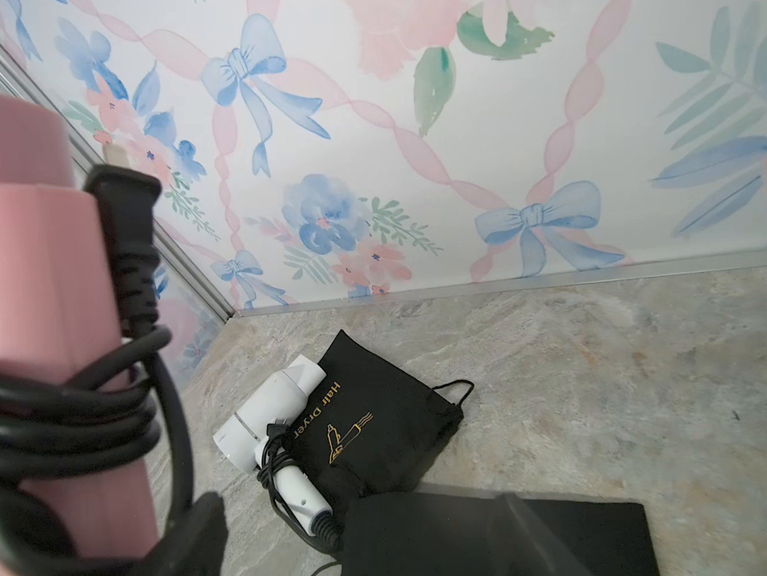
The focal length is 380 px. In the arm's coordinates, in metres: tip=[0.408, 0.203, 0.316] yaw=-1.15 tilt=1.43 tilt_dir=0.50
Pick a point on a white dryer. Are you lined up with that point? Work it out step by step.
White dryer: at (274, 410)
Spot straight below the gripper: below the picture
Gap right in the picture ≈ -0.257 m
Gap up in the picture ≈ 0.287 m
Picture right, in the arm's axes = (cos(yaw), sin(yaw)) = (cos(-1.15), sin(-1.15)) = (0.408, -0.913)
Picture up, in the arm's axes = (-sin(yaw), cos(yaw)) = (0.913, 0.408)
Move = gap right × picture right + gap up × picture up = -0.257 × (0.408, -0.913) + 0.287 × (0.913, 0.408) = (0.157, 0.352) m
New position = tip + move = (0.408, 0.203) + (0.157, 0.352) = (0.565, 0.555) m
Distance to move = √(0.157² + 0.352²) = 0.385 m
Lined up (within 0.02 m)? 0.385 ≥ 0.02, so no
